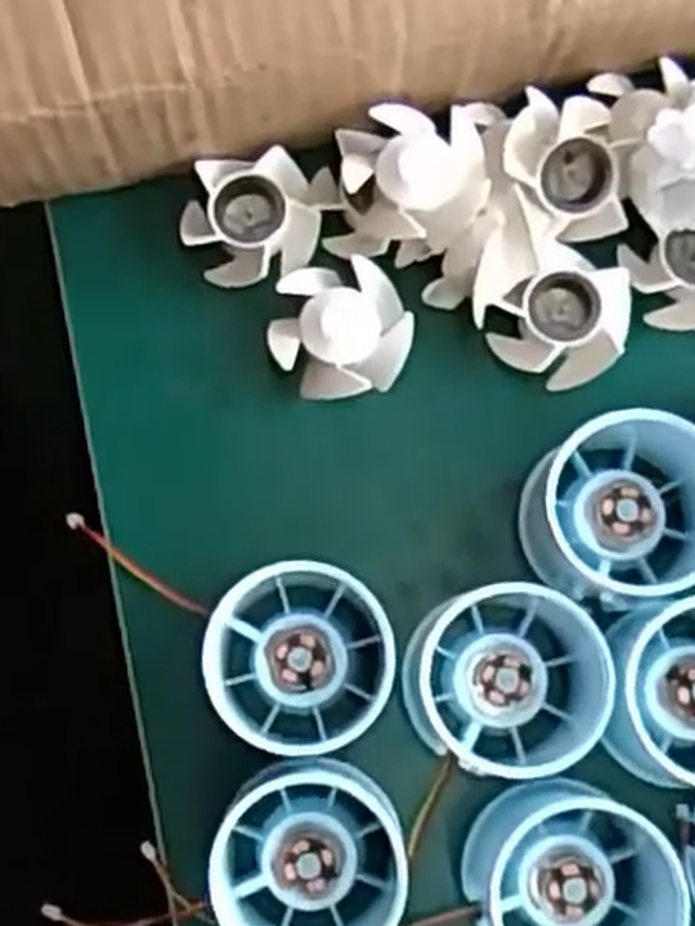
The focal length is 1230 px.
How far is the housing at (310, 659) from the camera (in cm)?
36.3
